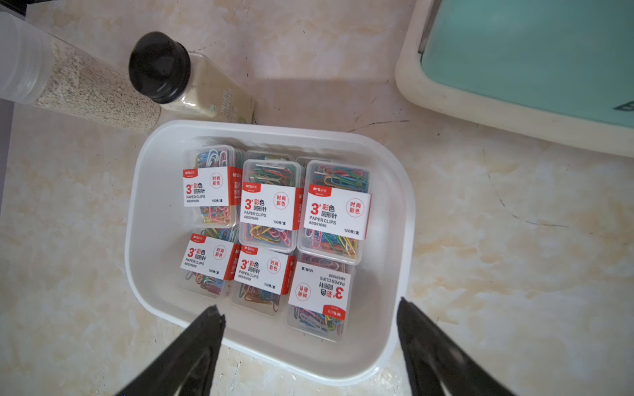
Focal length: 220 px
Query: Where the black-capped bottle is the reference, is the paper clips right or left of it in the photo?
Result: right
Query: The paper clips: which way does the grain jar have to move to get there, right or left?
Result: right
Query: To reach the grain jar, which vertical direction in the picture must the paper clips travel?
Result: up
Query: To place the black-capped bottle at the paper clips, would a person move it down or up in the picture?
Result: down
